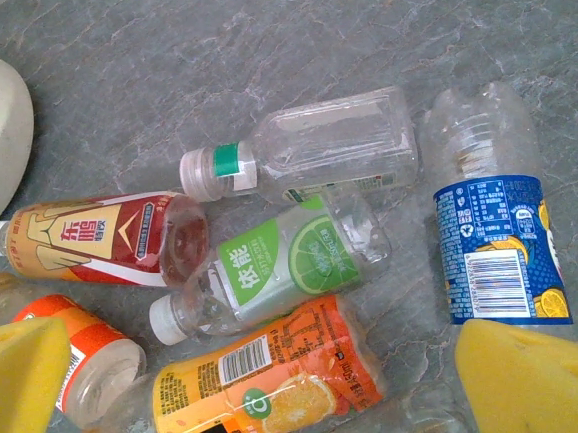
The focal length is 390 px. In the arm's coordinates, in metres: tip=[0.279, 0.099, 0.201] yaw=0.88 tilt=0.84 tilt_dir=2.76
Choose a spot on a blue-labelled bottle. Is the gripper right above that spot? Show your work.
Blue-labelled bottle: at (492, 233)
Where the gripper would land: (340, 330)
Error right in the picture ≈ 0.081 m
Error up in the picture ≈ 0.048 m
Picture right, in the arm's axes = (cos(yaw), sin(yaw)) = (cos(0.88), sin(0.88)) = (0.637, 0.771)
Picture up, in the arm's axes = (-sin(yaw), cos(yaw)) = (-0.771, 0.637)
Move = error right * picture right + error up * picture up = 0.081 * (0.637, 0.771) + 0.048 * (-0.771, 0.637) = (0.015, 0.093) m
New position = tip + move = (0.279, 0.099) + (0.015, 0.093) = (0.294, 0.192) m
Length of the move = sqrt(0.015^2 + 0.093^2) = 0.094 m
Lined up (within 0.02 m)? 0.094 >= 0.02, so no
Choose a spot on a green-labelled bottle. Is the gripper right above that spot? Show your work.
Green-labelled bottle: at (278, 263)
Where the gripper would land: (340, 330)
Error right in the picture ≈ -0.034 m
Error up in the picture ≈ 0.038 m
Picture right, in the arm's axes = (cos(yaw), sin(yaw)) = (cos(0.88), sin(0.88)) = (0.637, 0.771)
Picture up, in the arm's axes = (-sin(yaw), cos(yaw)) = (-0.771, 0.637)
Move = error right * picture right + error up * picture up = -0.034 * (0.637, 0.771) + 0.038 * (-0.771, 0.637) = (-0.051, -0.002) m
New position = tip + move = (0.279, 0.099) + (-0.051, -0.002) = (0.228, 0.097) m
Length of the move = sqrt((-0.051)^2 + (-0.002)^2) = 0.051 m
Lined up (within 0.02 m)? 0.051 >= 0.02, so no
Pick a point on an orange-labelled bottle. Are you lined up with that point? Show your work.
Orange-labelled bottle: at (269, 372)
Where the gripper would land: (340, 330)
Error right in the picture ≈ -0.039 m
Error up in the picture ≈ -0.022 m
Picture right, in the arm's axes = (cos(yaw), sin(yaw)) = (cos(0.88), sin(0.88)) = (0.637, 0.771)
Picture up, in the arm's axes = (-sin(yaw), cos(yaw)) = (-0.771, 0.637)
Move = error right * picture right + error up * picture up = -0.039 * (0.637, 0.771) + (-0.022) * (-0.771, 0.637) = (-0.008, -0.044) m
New position = tip + move = (0.279, 0.099) + (-0.008, -0.044) = (0.271, 0.055) m
Length of the move = sqrt((-0.008)^2 + (-0.044)^2) = 0.045 m
Lined up (within 0.02 m)? 0.045 >= 0.02, so no
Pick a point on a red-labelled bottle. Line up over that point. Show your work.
Red-labelled bottle: at (99, 238)
Where the gripper would land: (340, 330)
Error right in the picture ≈ -0.156 m
Error up in the picture ≈ 0.057 m
Picture right, in the arm's axes = (cos(yaw), sin(yaw)) = (cos(0.88), sin(0.88)) = (0.637, 0.771)
Picture up, in the arm's axes = (-sin(yaw), cos(yaw)) = (-0.771, 0.637)
Move = error right * picture right + error up * picture up = -0.156 * (0.637, 0.771) + 0.057 * (-0.771, 0.637) = (-0.143, -0.084) m
New position = tip + move = (0.279, 0.099) + (-0.143, -0.084) = (0.136, 0.015) m
Length of the move = sqrt((-0.143)^2 + (-0.084)^2) = 0.166 m
Lined up to begin with (within 0.02 m)? 0.166 >= 0.02, so no
